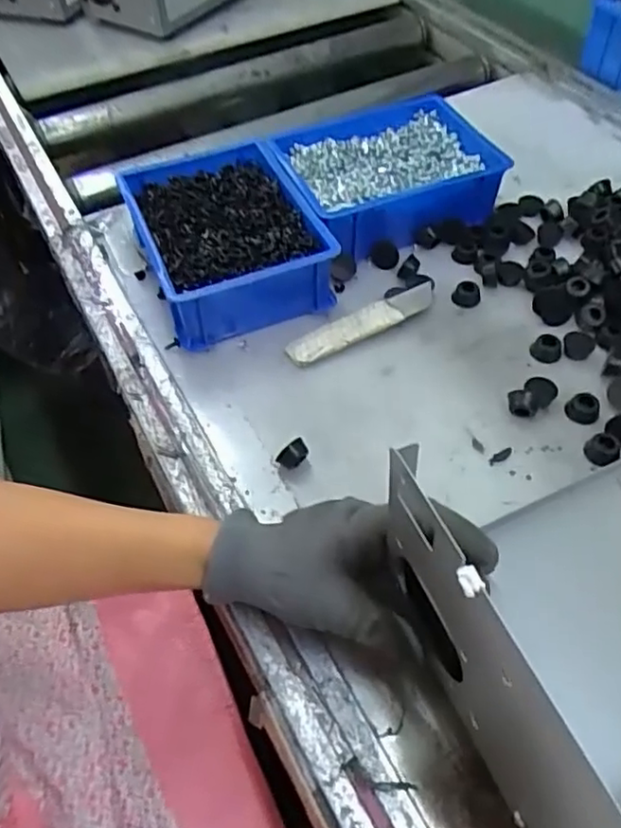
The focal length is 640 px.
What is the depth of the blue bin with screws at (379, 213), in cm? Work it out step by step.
Edge pixels: (308, 204), (495, 145)
Actual span ~ 19.6 cm
Span in the image = sqrt((495 - 308)**2 + (204 - 145)**2) = 196 px
Depth = focal length * actual span / span in the image = 640 * 19.6 / 196 = 64.0 cm
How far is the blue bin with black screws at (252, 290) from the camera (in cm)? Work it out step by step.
Edge pixels: (200, 154), (257, 331)
Actual span ~ 17.0 cm
Span in the image = sqrt((257 - 200)**2 + (331 - 154)**2) = 186 px
Depth = focal length * actual span / span in the image = 640 * 17.0 / 186 = 58.5 cm
